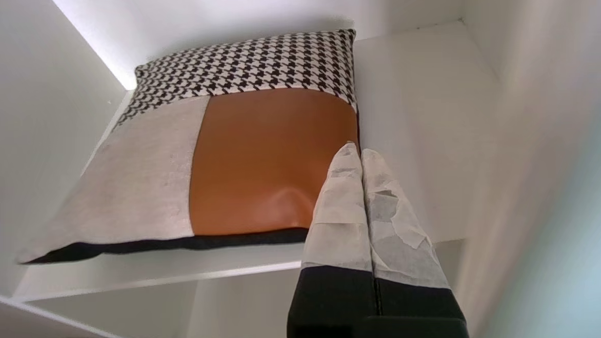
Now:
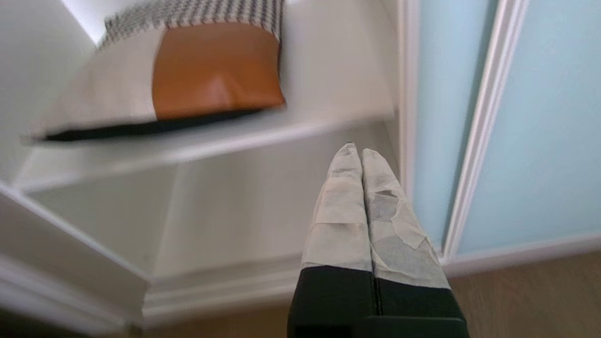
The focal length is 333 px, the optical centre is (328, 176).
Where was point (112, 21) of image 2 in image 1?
[142, 69]
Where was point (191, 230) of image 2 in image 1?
[224, 295]
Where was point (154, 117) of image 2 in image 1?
[190, 236]
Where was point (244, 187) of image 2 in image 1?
hidden
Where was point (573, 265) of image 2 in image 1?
out of view
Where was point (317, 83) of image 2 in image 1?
[405, 167]
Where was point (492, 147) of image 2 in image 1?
out of view
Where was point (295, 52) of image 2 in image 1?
[369, 115]
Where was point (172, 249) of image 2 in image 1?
[202, 318]
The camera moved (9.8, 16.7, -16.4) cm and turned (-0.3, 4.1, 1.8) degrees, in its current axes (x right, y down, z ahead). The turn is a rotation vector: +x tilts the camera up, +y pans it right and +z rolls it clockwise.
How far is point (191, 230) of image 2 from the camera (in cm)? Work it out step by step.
Match in image 1: (224, 295)
Lens distortion: small
Without the rotation = (224, 295) rotated by (0.3, -4.1, -1.8) degrees = (201, 300)
Shift in y = 300 - 230 = 70 px
Pixels from centre = 300 - 176 = 124 px
Depth = (focal length · move down - pixels from centre · move ahead) / shift = (333 · 16.7 - 124 · (-16.4)) / 70 = (5561.1 - (-2033.6)) / 70 = 7594.7 / 70 = 108.5 cm
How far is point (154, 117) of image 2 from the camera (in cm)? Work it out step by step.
Match in image 1: (190, 236)
Lens distortion: small
Without the rotation = (190, 236) rotated by (0.3, -4.1, -1.8) degrees = (163, 241)
Shift in y = 241 - 117 = 124 px
Pixels from centre = 241 - 176 = 65 px
Depth = (focal length · move down - pixels from centre · move ahead) / shift = (333 · 16.7 - 65 · (-16.4)) / 124 = (5561.1 - (-1066)) / 124 = 6627.1 / 124 = 53.4 cm
